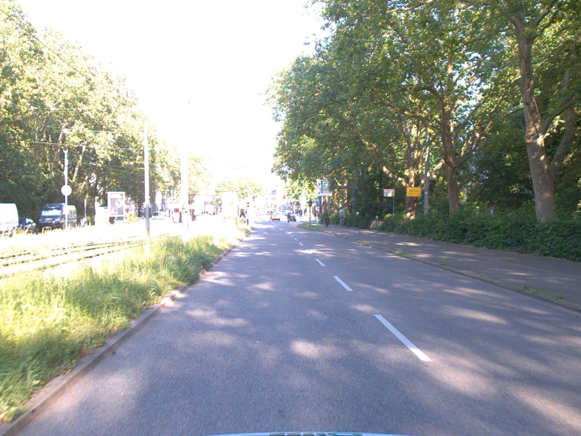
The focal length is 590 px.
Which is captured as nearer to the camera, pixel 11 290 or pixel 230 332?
pixel 11 290

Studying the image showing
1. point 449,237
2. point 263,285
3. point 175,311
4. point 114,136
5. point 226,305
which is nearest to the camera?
point 175,311

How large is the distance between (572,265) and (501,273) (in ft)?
10.2

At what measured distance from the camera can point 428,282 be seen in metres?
14.0

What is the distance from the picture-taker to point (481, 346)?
23.2 feet

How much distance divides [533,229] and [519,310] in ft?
43.7

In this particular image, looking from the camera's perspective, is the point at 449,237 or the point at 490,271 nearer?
the point at 490,271

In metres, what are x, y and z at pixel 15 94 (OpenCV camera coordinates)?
(-18.13, -7.78, 38.48)

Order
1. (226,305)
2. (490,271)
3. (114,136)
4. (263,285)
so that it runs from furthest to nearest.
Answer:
(114,136) > (490,271) > (263,285) > (226,305)

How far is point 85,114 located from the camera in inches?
2572

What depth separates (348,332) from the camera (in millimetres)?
7822

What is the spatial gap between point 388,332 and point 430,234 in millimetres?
27054

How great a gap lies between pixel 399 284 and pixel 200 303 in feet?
17.5

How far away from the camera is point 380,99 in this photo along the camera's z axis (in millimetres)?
30161

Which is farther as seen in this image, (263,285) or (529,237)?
(529,237)

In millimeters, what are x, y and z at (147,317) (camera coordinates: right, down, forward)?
(-2009, 1330, 8234)

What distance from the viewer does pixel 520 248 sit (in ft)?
75.1

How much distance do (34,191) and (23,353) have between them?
2369 inches

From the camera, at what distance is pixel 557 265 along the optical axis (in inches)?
670

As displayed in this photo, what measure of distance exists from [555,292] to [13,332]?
988 centimetres

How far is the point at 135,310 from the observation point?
327 inches

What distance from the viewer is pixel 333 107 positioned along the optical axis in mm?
30839

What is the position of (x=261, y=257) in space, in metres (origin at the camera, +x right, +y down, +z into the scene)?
(-1.03, 1.35, 21.15)
